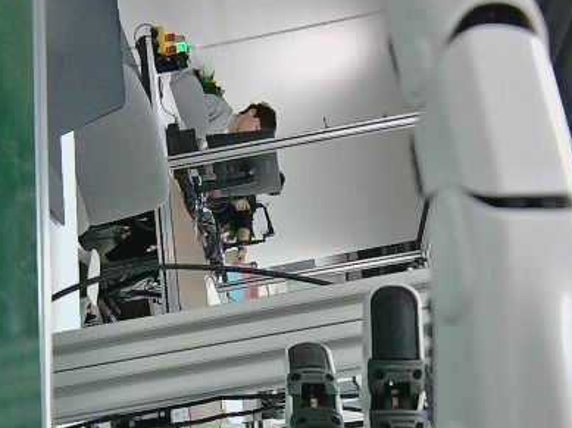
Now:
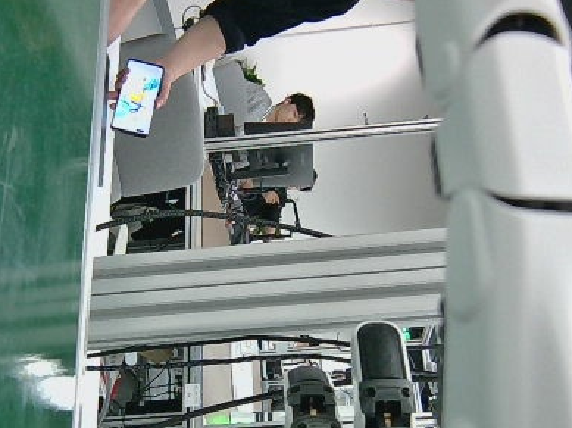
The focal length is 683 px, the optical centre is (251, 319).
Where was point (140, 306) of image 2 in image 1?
[110, 378]
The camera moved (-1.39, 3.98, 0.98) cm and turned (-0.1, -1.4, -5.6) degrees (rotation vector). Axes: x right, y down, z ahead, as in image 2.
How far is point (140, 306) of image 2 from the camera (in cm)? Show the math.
Match in image 1: (110, 378)
Lens distortion: small
With the camera's turn undone = (110, 378) rotated by (0.1, 1.4, 5.6) degrees = (122, 363)
Parallax in y = 363 - 306 = 57 px
Pixels from centre = 363 - 319 = 44 px
Depth = (focal length * move down - pixels from centre * move ahead) / parallax = (683 * 3.98 - 44 * 0.98) / 57 = (2718.34 - 43.12) / 57 = 2675.22 / 57 = 46.9 cm
